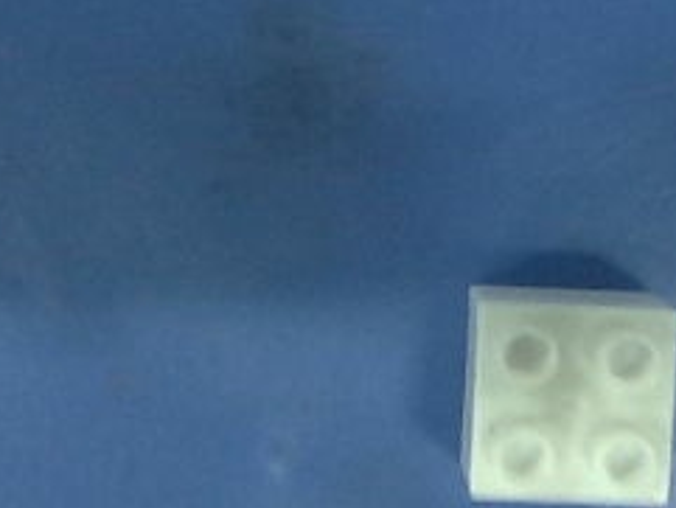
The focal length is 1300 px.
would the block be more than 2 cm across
Yes
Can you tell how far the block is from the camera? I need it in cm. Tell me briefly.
23.4 cm, roughly.
